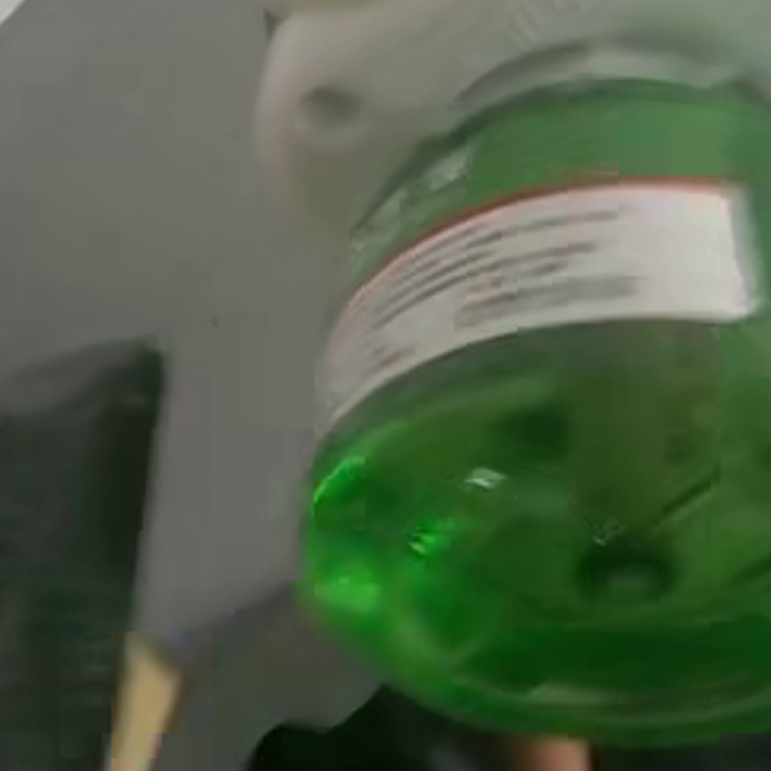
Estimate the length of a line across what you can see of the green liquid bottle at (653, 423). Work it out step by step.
Real size ≈ 4.7 cm
Edges: (618, 739), (691, 86)
Size in pixels = √((691 − 618)² + (739 − 86)²) = 657 px
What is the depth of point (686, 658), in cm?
8.5
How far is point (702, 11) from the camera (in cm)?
9.3
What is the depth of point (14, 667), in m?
0.07
